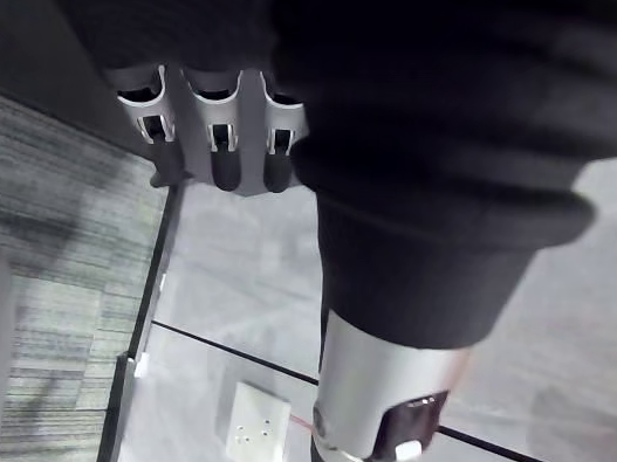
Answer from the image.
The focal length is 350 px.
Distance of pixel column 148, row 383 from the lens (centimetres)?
63.4 cm or so.

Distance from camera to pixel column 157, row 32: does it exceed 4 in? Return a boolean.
False

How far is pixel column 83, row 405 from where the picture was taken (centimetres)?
About 58.9 cm.

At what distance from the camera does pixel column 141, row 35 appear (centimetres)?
The camera is 6.0 cm from pixel column 141, row 35.

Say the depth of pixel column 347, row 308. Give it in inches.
2.9 in or so.

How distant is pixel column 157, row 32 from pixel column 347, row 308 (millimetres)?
Best guess: 62 mm.

